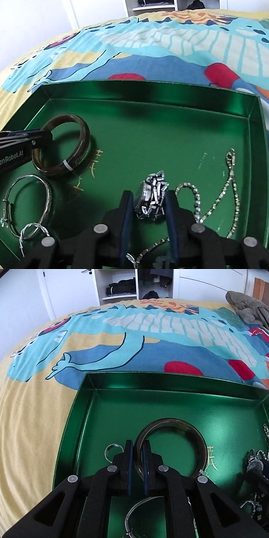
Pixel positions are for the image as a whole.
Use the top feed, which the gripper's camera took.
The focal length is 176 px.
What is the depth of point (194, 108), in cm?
18.2
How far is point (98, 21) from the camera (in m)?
1.692
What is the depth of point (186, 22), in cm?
43.3
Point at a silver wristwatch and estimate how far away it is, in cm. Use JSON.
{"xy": [152, 193], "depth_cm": 12.5}
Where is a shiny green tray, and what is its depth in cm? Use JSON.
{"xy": [250, 110], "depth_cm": 15.4}
